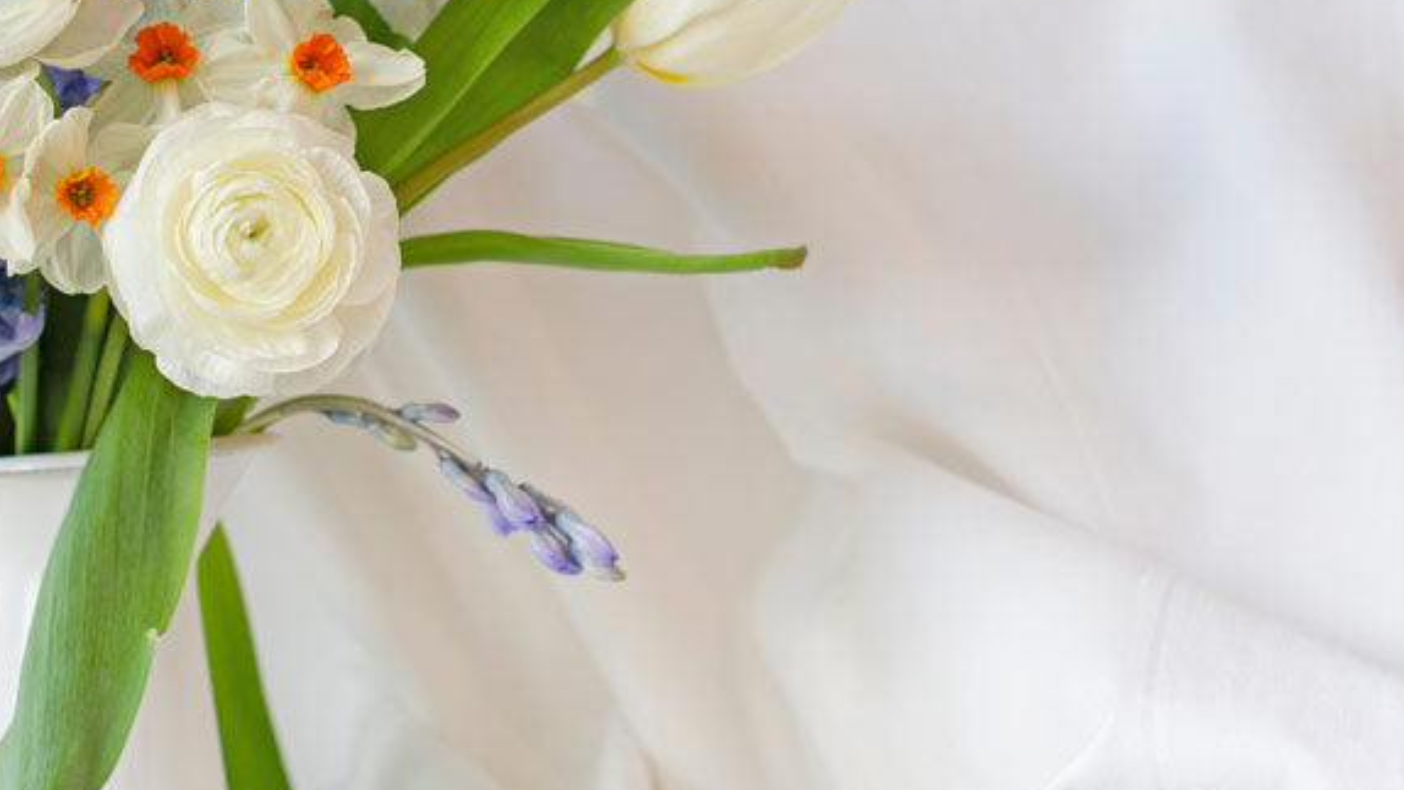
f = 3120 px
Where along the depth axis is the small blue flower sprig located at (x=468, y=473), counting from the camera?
773 mm
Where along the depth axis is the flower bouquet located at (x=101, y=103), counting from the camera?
744 mm
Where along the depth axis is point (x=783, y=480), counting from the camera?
906 mm
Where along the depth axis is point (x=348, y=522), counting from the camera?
953 mm
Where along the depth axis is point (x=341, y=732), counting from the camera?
972 mm
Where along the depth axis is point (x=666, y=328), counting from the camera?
923 mm
